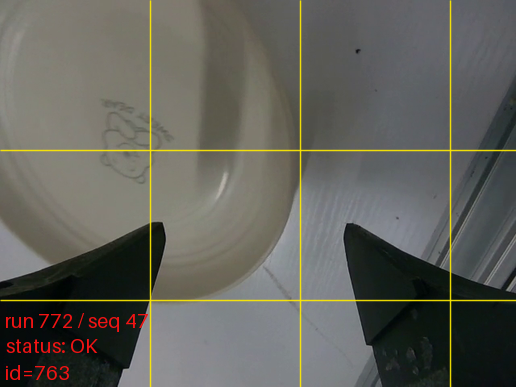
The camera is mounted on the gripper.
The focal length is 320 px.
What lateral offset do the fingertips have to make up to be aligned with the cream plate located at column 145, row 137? left 6.3 centimeters
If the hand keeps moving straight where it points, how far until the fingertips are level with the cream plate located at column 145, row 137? 5.8 centimeters
